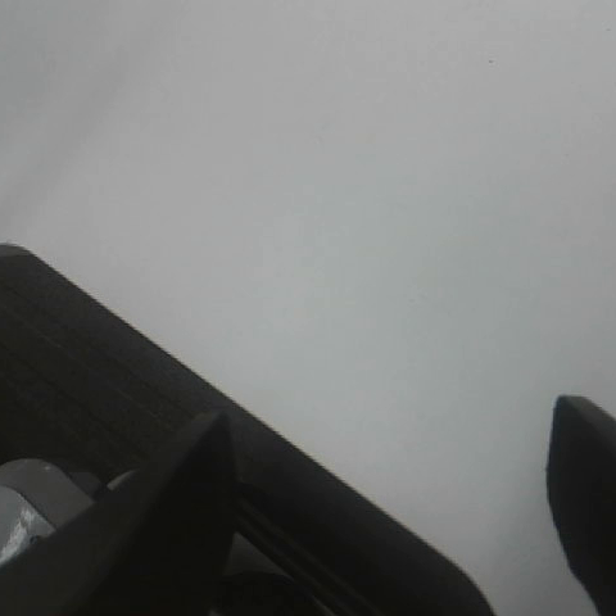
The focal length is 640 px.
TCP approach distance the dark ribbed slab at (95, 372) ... 183mm
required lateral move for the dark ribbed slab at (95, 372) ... Left
